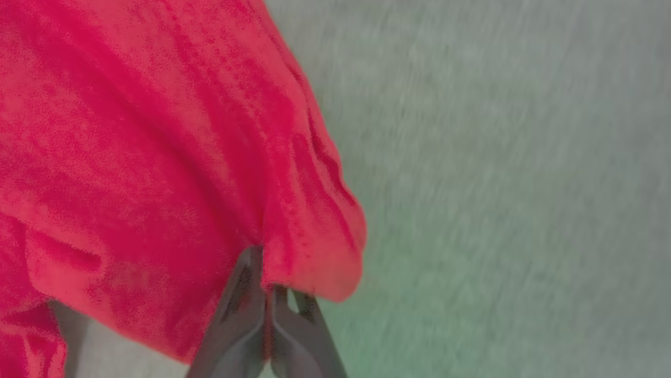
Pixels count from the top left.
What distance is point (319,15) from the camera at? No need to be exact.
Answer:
About 13 cm.
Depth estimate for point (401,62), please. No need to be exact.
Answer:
Somewhere near 13 cm.
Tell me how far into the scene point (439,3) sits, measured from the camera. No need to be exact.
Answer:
Its depth is about 13 cm.
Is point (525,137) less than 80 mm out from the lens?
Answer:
No
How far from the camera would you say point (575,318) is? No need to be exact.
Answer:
Depth: 15 cm.
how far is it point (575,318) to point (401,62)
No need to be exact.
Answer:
10 cm or so.
